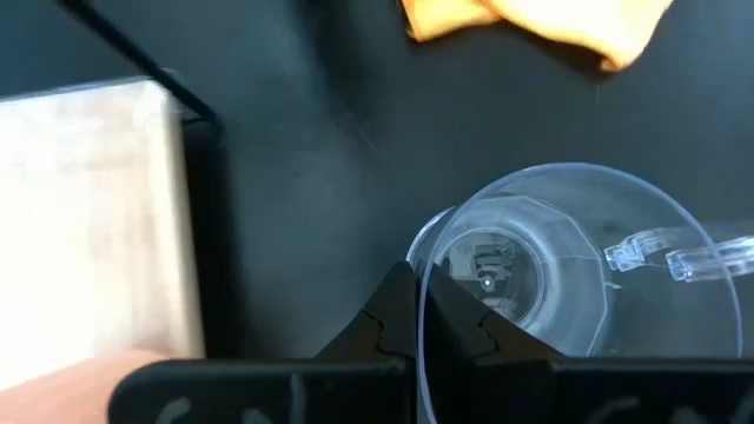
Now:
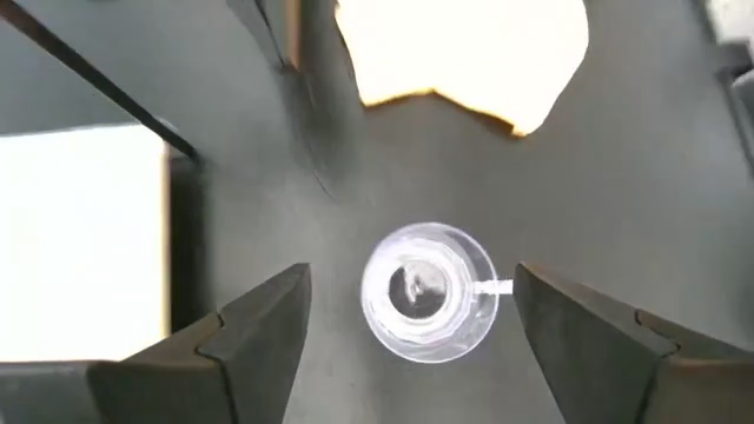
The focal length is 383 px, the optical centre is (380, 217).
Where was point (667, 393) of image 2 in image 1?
on the gripper
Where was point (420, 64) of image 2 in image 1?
out of view
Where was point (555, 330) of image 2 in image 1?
on the gripper
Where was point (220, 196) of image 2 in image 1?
[242, 162]
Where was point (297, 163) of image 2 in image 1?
[333, 117]
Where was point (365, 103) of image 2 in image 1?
[414, 38]
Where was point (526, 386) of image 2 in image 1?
hidden
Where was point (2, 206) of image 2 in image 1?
out of view
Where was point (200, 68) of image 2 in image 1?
[204, 4]
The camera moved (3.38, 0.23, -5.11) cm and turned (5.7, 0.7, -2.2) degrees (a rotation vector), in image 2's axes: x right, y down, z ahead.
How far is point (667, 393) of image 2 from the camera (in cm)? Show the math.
Same point in image 1: it moves with the camera, so can't triangulate
Estimated depth: about 5.5 cm
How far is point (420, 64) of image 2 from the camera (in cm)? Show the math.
Same point in image 1: out of view, so can't triangulate
Estimated depth: about 29.3 cm
